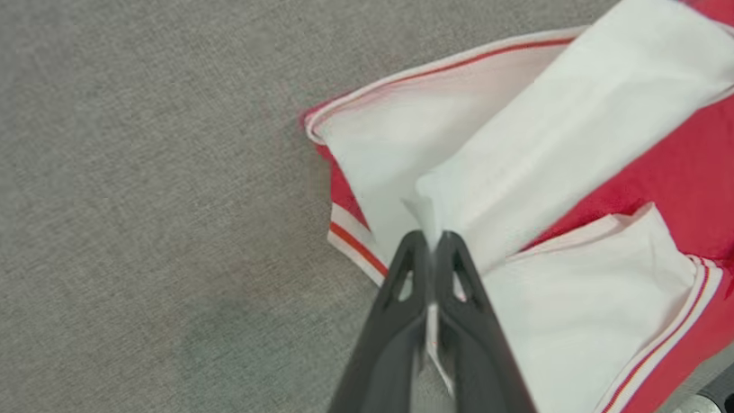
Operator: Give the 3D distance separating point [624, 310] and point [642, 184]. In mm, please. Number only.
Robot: 65
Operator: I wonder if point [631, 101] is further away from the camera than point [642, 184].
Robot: No
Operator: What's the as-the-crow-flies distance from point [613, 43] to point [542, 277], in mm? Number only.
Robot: 105
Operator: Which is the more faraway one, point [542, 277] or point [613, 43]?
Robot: point [542, 277]
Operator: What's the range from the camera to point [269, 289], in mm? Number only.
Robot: 193
